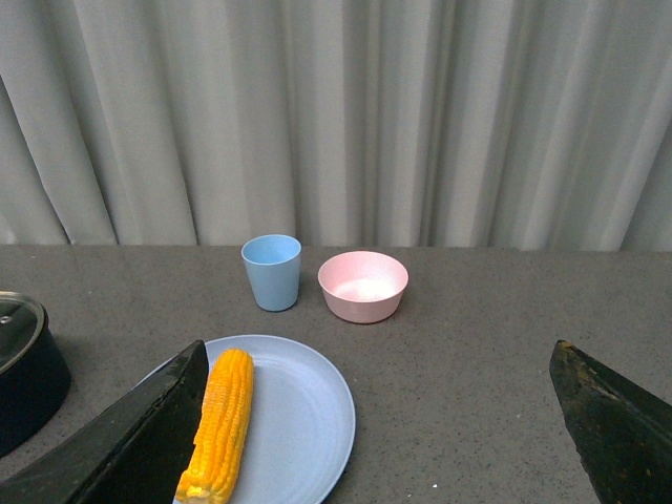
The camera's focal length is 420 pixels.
**Question:** Taking the surface at x=217, y=393 as the reference, how far behind it is the surface at x=105, y=65 in depth?
**Answer:** Depth difference is 16.9 cm.

**Question:** Depth check: which is nearer the camera, the surface at x=390, y=321 or the surface at x=353, y=143?
**Answer:** the surface at x=390, y=321

**Question:** If you stretched a string from the surface at x=105, y=65 straight to the surface at x=217, y=393, how long would it be?
**Answer:** About 46.3 cm apart.

**Question:** Is the gap between the camera and the surface at x=112, y=261 smaller than 30 cm?
**Answer:** no

**Question:** How far is the surface at x=461, y=232 from where the picture was taken?
**Answer:** 70.9 cm or so.

**Question:** What distance separates the surface at x=70, y=201 from the camera?
**Answer:** That's 66.6 cm.

